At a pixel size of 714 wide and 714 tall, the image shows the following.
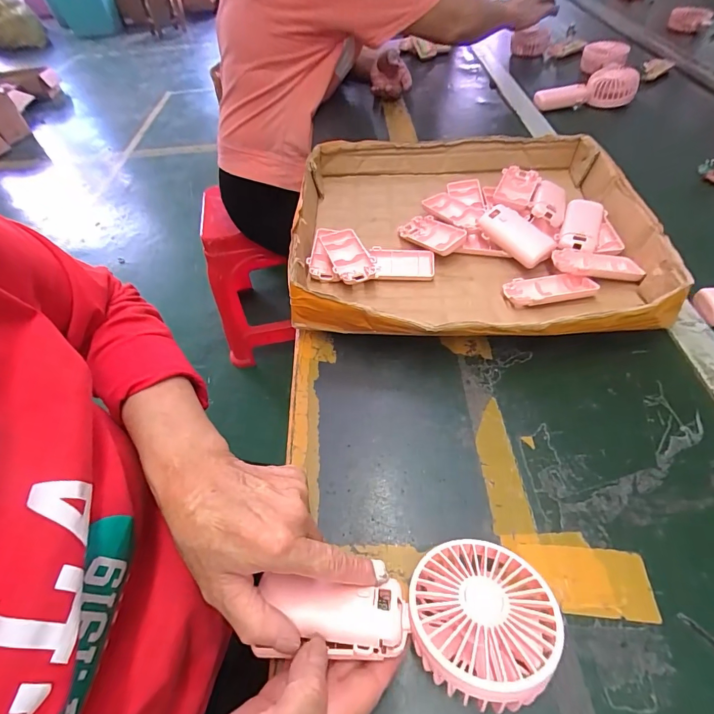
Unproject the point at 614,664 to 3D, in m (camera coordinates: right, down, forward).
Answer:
(0.169, 0.201, 0.261)

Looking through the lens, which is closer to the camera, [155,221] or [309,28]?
[309,28]

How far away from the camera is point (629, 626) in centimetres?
27.3

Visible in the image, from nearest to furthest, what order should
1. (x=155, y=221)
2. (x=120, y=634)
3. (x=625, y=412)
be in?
1. (x=120, y=634)
2. (x=625, y=412)
3. (x=155, y=221)

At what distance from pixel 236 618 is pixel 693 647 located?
29.7cm

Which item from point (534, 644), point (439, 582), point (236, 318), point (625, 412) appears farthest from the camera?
point (236, 318)

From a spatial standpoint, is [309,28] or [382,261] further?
[309,28]

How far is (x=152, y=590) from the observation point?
0.993 ft

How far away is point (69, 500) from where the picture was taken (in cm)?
20.4

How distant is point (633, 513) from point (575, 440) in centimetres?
6.9

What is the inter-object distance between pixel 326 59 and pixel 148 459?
766mm

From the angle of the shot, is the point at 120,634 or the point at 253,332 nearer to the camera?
the point at 120,634

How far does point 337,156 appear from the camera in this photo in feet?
1.953

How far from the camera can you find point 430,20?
2.224 feet

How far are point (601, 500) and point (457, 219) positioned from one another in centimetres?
36.3

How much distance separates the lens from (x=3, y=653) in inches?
6.73

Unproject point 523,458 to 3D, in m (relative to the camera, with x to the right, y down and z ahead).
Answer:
(0.146, 0.089, 0.351)

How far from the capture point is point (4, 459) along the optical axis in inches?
7.67

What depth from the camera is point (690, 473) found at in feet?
1.097

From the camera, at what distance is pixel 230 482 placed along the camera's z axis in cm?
25.1

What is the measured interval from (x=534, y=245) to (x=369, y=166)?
0.285 m

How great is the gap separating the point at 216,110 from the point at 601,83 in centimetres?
215.6

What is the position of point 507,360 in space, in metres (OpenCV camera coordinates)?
(0.157, 0.004, 0.415)
